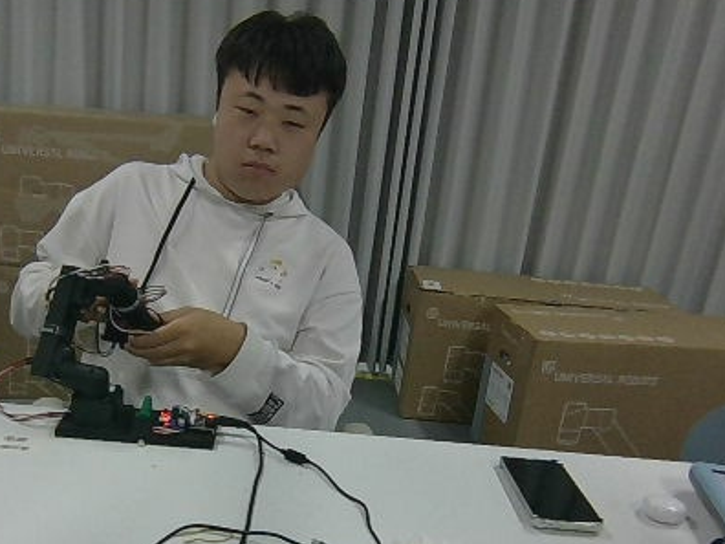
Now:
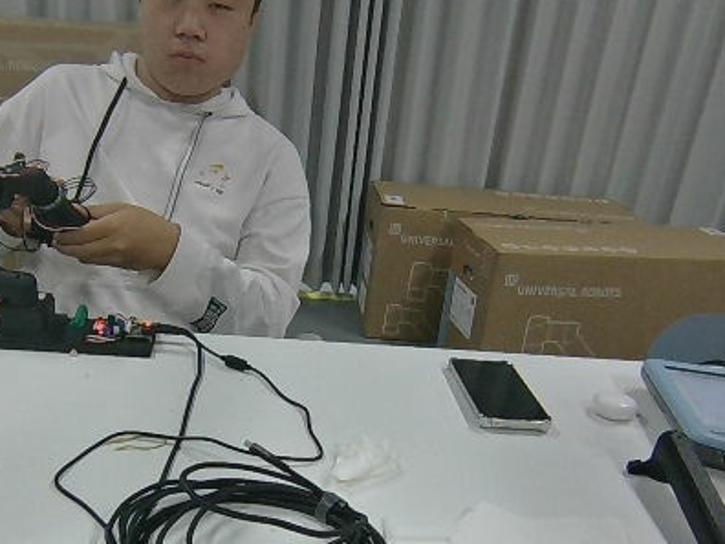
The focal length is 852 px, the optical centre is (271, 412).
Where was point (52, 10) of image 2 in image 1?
[108, 101]
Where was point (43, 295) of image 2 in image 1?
[113, 388]
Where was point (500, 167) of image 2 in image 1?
[536, 254]
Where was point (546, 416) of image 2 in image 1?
[598, 518]
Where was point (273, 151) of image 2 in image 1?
[329, 249]
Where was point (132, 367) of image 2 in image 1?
[197, 458]
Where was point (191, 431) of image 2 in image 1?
[256, 525]
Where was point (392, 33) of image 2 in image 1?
[432, 127]
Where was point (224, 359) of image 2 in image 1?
[283, 453]
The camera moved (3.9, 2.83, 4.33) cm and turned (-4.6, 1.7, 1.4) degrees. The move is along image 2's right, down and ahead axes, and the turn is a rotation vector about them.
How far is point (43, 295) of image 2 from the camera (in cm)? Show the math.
Match in image 1: (113, 388)
Lens distortion: small
Without the rotation = (113, 388) rotated by (4.6, -1.7, -1.4) degrees = (84, 323)
Parallax in x = 84 − 43 = 41 px
Pixels from centre = 84 − 271 = -187 px
Depth = (focal length × move right − pixels from centre × move ahead) ÷ parallax = (852 × 3.9 − (-187) × 4.33) ÷ 41 = (3322.8 − (-809.71)) ÷ 41 = 4132.51 ÷ 41 = 100.8 cm
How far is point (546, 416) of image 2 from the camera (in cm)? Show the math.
Match in image 1: (598, 518)
Lens distortion: small
Without the rotation = (598, 518) rotated by (4.6, -1.7, -1.4) degrees = (569, 441)
Parallax in y = 441 − 416 = 25 px
Pixels from centre = 441 − 412 = 29 px
Depth = (focal length × move down − pixels from centre × move ahead) ÷ parallax = (852 × 2.83 − 29 × 4.33) ÷ 25 = (2411.16 − 125.57) ÷ 25 = 2285.59 ÷ 25 = 91.4 cm
